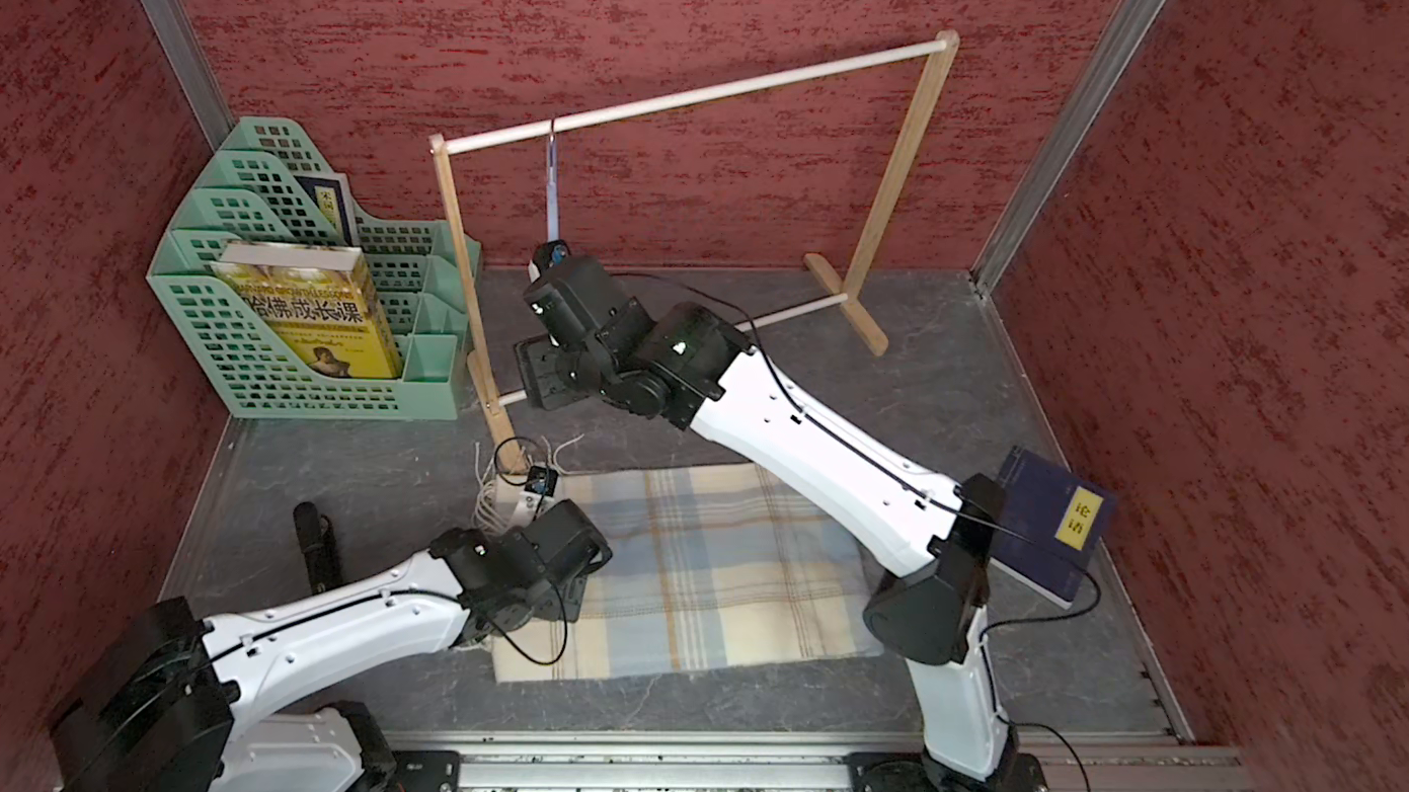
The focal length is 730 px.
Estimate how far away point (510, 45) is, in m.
0.954
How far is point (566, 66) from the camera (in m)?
0.980
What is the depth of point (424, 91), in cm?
100.9
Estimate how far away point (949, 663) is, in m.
0.529
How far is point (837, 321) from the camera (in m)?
1.173
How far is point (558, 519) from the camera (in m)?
0.653
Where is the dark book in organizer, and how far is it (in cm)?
(330, 193), 110.4 cm
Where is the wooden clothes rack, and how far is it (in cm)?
(855, 301), 117.9 cm
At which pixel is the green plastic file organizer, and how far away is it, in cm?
(288, 300), 89.6 cm
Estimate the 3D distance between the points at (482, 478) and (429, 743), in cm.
31.4
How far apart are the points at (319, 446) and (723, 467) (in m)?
0.559
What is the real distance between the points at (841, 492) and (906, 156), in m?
0.615
